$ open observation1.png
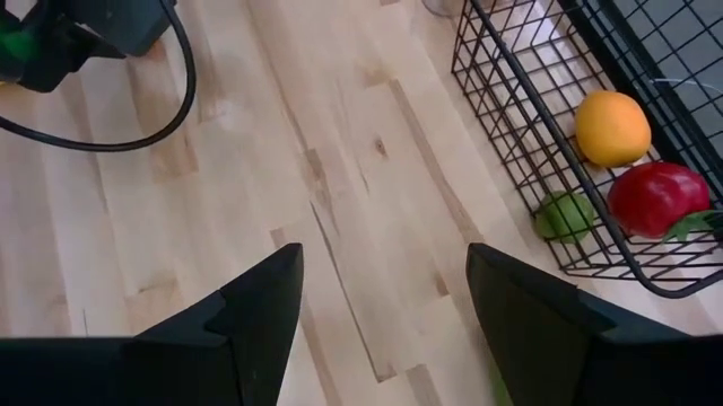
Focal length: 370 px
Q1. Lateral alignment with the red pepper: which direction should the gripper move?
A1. right

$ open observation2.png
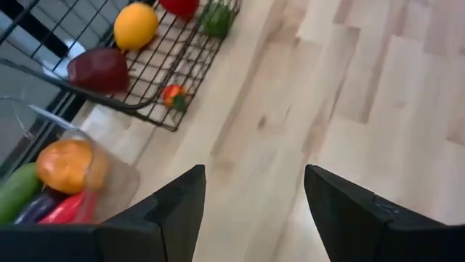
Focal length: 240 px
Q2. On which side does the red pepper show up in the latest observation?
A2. left

